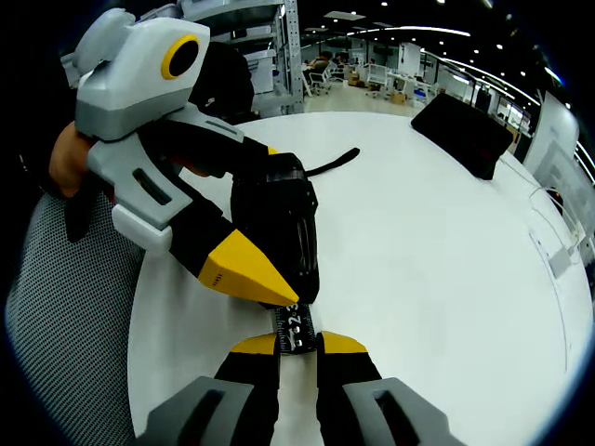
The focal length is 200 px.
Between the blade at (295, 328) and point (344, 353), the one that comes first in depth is point (344, 353).
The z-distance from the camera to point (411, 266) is 153 millimetres.
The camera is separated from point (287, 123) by 370 millimetres.
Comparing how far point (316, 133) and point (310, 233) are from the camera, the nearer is point (310, 233).
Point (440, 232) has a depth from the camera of 173 millimetres.
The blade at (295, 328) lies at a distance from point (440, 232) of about 177 millimetres.
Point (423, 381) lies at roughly 93 millimetres from the camera.
